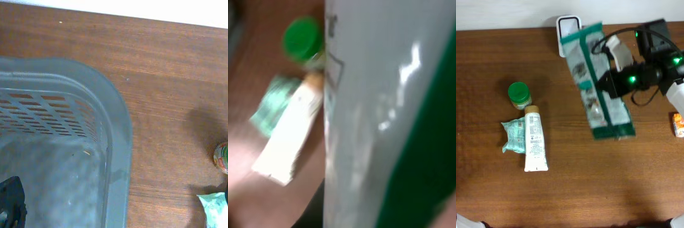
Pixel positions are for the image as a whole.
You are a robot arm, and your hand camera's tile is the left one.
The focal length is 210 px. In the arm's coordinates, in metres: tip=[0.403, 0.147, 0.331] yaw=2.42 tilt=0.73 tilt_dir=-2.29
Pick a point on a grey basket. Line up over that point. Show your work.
Grey basket: at (112, 108)
Where the gripper would land: (125, 180)
Offset right in the picture ~ -0.011 m
Offset up in the picture ~ 0.057 m
Picture right, in the arm's axes = (cos(yaw), sin(yaw)) = (cos(2.42), sin(2.42)) = (-0.751, 0.661)
Picture up, in the arm's axes = (-sin(yaw), cos(yaw)) = (-0.661, -0.751)
Move = offset right * picture right + offset up * picture up = -0.011 * (-0.751, 0.661) + 0.057 * (-0.661, -0.751) = (-0.029, -0.050) m
New position = tip + move = (0.403, 0.147) + (-0.029, -0.050) = (0.374, 0.097) m
Length of the move = sqrt((-0.029)**2 + (-0.050)**2) = 0.058 m
Lined up before moving (within 0.02 m)? 0.058 >= 0.02, so no
